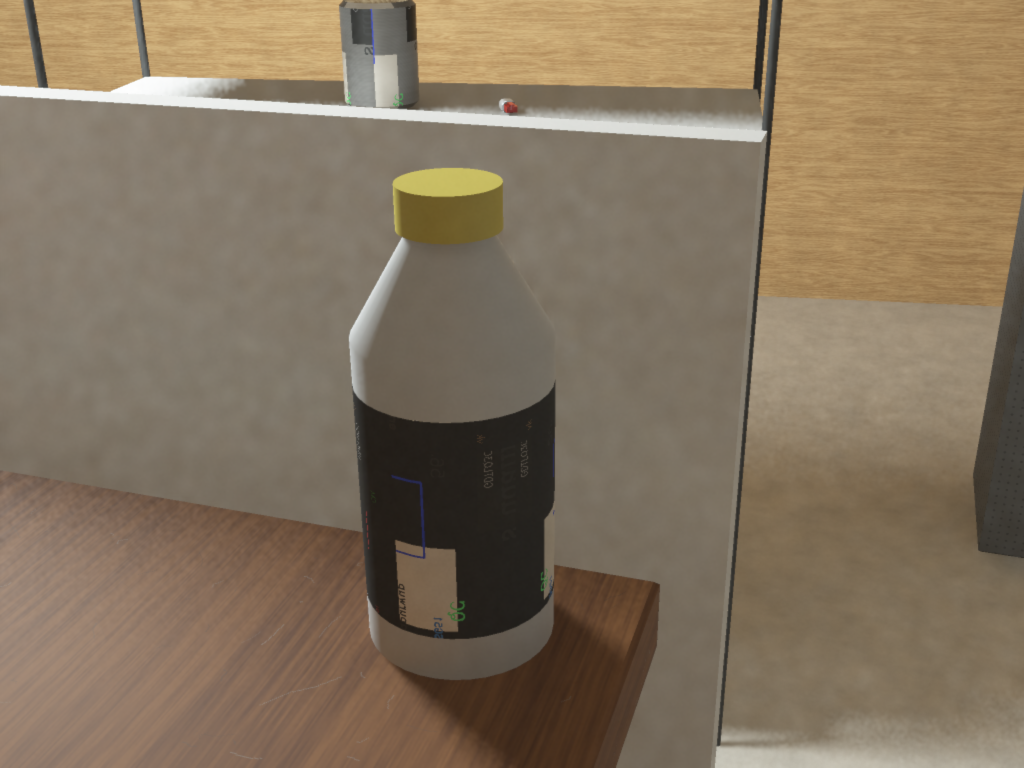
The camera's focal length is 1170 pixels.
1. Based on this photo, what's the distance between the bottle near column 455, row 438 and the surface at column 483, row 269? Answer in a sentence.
Going straight from the bottle near column 455, row 438 to the surface at column 483, row 269 covers 0.046 m.
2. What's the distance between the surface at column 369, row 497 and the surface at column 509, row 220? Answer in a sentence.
The estimated distance from the surface at column 509, row 220 to the surface at column 369, row 497 is 0.183 m.
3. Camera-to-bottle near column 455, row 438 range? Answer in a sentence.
The distance from the camera to the bottle near column 455, row 438 is 0.320 m.
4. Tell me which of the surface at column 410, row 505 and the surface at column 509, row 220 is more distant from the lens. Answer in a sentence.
When the surface at column 410, row 505 and the surface at column 509, row 220 are compared by camera distance, the farther is the surface at column 509, row 220.
